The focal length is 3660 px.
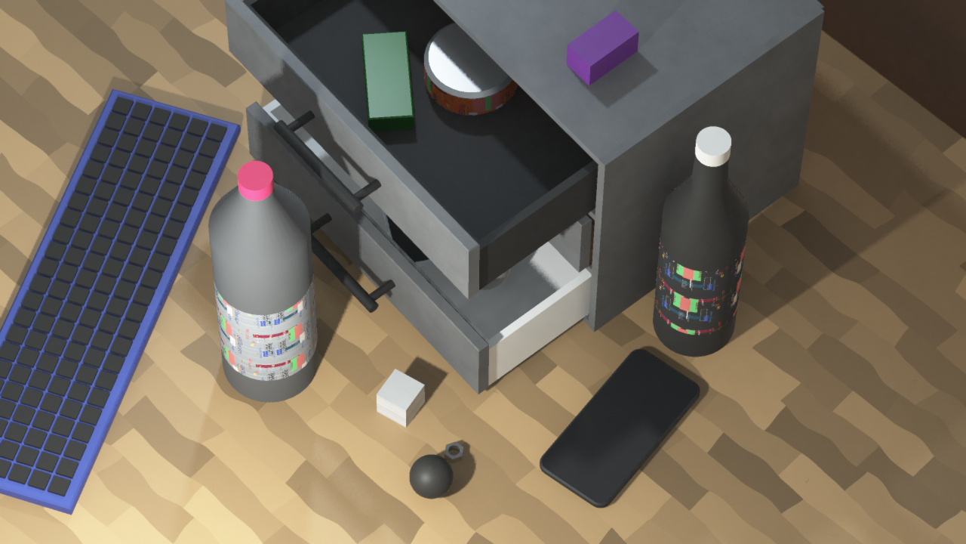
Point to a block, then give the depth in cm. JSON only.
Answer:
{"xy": [602, 47], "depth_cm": 316.4}

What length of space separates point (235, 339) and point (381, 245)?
0.545 ft

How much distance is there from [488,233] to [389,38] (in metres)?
0.212

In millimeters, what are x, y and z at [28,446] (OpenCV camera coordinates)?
(-409, 156, 3292)

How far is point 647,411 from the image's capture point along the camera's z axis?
10.898 ft

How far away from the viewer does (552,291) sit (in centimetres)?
338.4

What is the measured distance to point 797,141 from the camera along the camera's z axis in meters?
3.386

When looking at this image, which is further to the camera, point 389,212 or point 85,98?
point 85,98

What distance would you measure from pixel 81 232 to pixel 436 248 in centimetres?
41.6

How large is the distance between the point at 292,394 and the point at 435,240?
0.263 metres

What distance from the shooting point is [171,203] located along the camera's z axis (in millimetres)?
3424

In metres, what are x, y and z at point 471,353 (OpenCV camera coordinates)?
(-0.010, 0.073, 3.279)

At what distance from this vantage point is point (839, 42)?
12.142 ft

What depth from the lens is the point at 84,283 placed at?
3.378m

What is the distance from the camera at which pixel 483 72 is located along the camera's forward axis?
324.9 cm

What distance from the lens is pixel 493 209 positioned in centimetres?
321.5

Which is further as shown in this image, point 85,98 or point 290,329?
point 85,98
